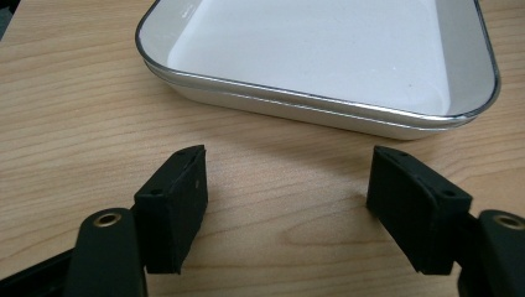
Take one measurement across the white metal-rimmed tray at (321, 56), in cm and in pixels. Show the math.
Actual size ≈ 14.4 cm
Edge pixels: (150, 69), (497, 69)
Apparent size = 497 - 150 = 347 px
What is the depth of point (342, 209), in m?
0.11
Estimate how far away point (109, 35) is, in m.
0.16
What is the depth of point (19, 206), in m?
0.11
